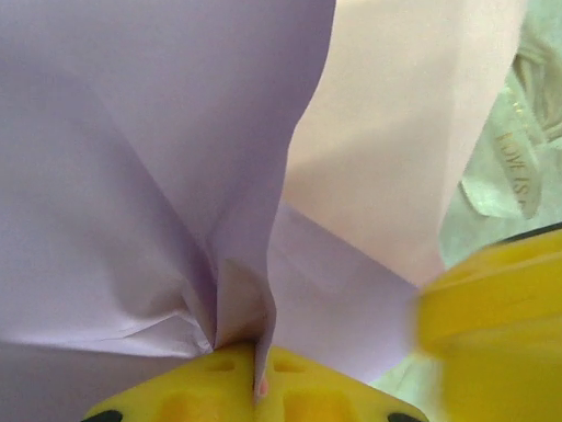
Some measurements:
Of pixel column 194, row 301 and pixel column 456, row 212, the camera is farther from pixel column 456, row 212.
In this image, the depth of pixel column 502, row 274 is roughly 4.0 inches.
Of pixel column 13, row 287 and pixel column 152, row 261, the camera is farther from pixel column 152, row 261.
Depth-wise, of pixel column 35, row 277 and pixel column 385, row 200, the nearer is pixel column 35, row 277.
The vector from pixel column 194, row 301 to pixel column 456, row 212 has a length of 7.5 inches.
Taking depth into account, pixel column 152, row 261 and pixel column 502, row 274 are 3.8 inches apart.
